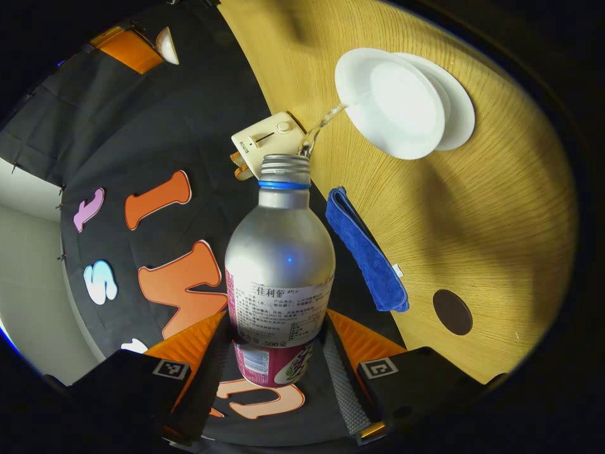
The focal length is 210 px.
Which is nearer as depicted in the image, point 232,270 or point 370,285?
point 232,270

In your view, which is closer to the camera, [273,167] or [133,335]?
[273,167]

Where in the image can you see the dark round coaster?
[452, 311]

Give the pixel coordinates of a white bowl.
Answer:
[396,104]

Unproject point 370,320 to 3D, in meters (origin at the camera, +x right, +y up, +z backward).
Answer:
(0.206, -0.302, -0.504)

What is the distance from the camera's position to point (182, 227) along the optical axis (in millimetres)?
546

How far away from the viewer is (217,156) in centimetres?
53.0

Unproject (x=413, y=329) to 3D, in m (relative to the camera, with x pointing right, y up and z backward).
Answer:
(0.295, -0.287, -0.393)

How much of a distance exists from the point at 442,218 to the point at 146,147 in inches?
31.43

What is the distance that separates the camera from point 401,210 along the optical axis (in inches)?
11.08

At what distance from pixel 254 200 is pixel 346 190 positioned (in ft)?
0.88

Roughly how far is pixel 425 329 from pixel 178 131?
3.019 ft

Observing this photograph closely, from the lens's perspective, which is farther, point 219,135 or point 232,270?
point 219,135

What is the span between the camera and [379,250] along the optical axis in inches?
16.54

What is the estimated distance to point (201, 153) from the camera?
52.0cm

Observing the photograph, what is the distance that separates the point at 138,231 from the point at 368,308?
80.4 centimetres

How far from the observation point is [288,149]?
1.459 ft

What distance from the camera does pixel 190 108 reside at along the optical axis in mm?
477

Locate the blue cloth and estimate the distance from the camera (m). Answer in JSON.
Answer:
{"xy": [368, 252], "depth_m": 0.447}

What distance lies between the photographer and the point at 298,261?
9.0 centimetres
